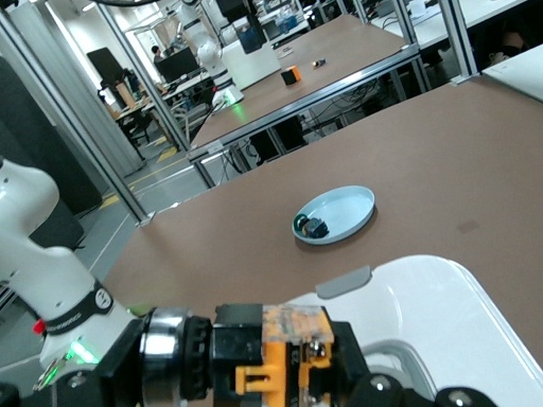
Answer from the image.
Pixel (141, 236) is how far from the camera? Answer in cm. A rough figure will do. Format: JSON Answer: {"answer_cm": 134}
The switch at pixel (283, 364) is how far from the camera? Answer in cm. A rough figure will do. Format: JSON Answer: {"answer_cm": 14}
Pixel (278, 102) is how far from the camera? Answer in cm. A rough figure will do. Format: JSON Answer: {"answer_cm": 206}
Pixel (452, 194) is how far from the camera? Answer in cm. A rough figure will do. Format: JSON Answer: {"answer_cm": 76}
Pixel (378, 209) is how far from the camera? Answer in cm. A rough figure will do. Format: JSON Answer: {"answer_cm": 83}
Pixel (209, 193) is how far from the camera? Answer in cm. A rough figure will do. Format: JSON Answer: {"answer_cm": 138}
